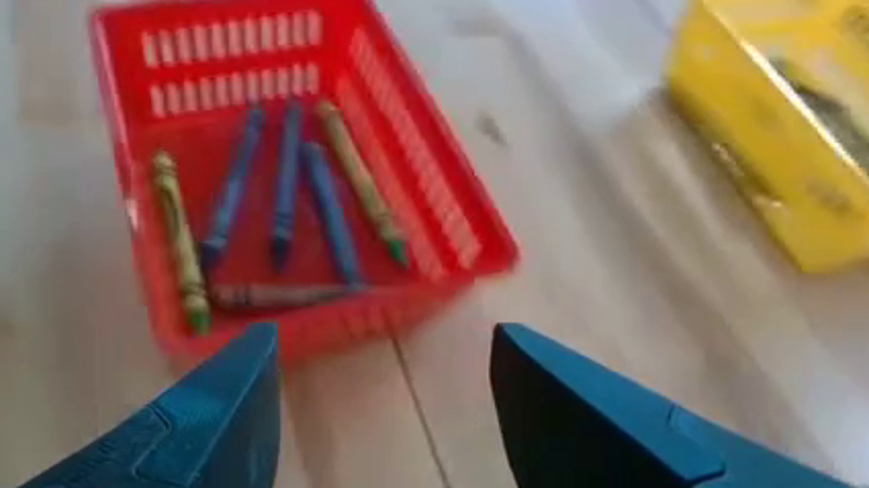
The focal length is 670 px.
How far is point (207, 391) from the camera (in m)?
0.079
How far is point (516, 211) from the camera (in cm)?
29.3
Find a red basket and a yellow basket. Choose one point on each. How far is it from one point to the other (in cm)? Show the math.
Red basket: at (234, 7), depth ≈ 27.0 cm
Yellow basket: at (743, 66), depth ≈ 28.9 cm
Gap across the image ≈ 22.0 cm
Depth gap = 28.9 − 27.0 = 1.9 cm
Total distance = √(gap across the image² + depth gap²) = √(22.0² + 1.9²) = 22.1 cm
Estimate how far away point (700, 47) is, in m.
0.313
